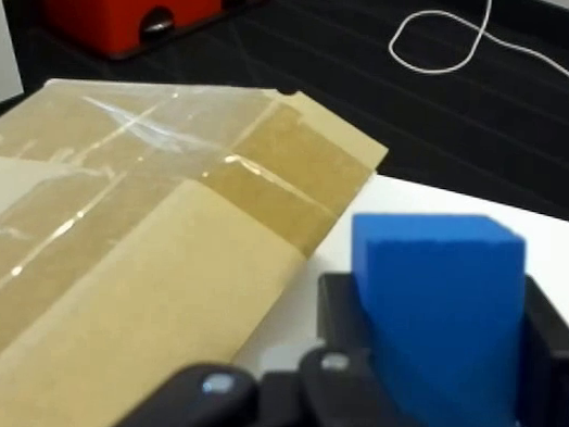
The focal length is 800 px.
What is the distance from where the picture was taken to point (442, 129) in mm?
1664

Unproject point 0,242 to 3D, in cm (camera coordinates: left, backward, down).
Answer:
(8.3, -23.2, 0.9)

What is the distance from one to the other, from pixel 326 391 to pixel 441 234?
0.162 feet

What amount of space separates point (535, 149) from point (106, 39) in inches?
40.35

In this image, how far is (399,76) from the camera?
1841 millimetres

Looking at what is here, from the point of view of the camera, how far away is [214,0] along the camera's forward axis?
2.119 meters

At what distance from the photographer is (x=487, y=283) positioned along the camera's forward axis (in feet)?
0.491

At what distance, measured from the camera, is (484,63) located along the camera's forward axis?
6.174 ft

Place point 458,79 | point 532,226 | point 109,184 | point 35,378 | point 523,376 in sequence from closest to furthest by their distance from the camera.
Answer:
1. point 523,376
2. point 35,378
3. point 109,184
4. point 532,226
5. point 458,79

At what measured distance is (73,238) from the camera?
227 millimetres

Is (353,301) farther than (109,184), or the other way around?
(109,184)

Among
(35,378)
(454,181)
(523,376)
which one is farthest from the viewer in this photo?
(454,181)

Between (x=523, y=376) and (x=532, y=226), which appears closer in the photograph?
(x=523, y=376)

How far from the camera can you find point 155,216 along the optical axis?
0.751 ft

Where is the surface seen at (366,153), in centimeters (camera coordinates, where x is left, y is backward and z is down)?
(-2.8, -26.9, -2.0)

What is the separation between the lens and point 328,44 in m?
1.966

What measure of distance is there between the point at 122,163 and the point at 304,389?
0.154m

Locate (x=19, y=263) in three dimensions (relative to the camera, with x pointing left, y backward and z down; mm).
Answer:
(74, -222, 14)

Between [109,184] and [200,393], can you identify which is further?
[109,184]

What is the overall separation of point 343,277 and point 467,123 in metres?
1.582

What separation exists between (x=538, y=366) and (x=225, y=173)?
0.129m

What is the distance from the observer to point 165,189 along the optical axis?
0.781 feet

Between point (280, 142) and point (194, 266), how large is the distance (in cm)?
5.9
